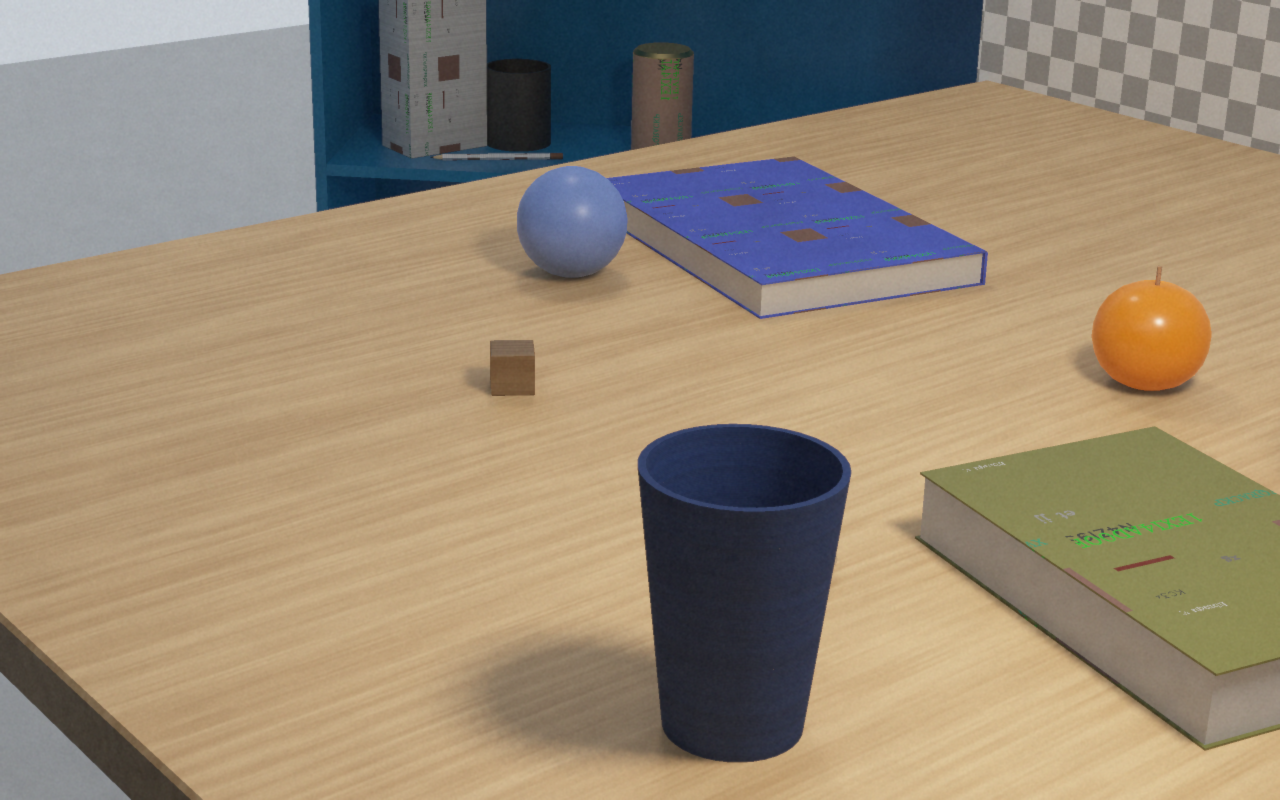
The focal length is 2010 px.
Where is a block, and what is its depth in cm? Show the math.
Position in the image: (512, 367)
Opposite edges: (512, 340), (512, 395)
Size in the image = 395 - 340 = 55 px
Actual size ≈ 2.9 cm
Depth = focal length * actual size / size in the image = 2010 * 2.9 / 55 = 106.0 cm
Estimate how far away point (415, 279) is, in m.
1.207
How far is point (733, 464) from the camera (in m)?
0.743
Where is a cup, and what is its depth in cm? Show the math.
Position in the image: (739, 581)
Opposite edges: (691, 753), (752, 424)
Size in the image = sqrt((752 - 691)^2 + (753 - 424)^2) = 335 px
Actual size ≈ 12.1 cm
Depth = focal length * actual size / size in the image = 2010 * 12.1 / 335 = 72.6 cm
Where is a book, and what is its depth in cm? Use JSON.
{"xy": [792, 237], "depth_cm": 123.0}
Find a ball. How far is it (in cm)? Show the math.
Position in the image: (571, 221)
Opposite edges: (572, 166), (572, 277)
Size in the image = 277 - 166 = 111 px
Actual size ≈ 6.5 cm
Depth = focal length * actual size / size in the image = 2010 * 6.5 / 111 = 117.7 cm
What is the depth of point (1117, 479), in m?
0.881
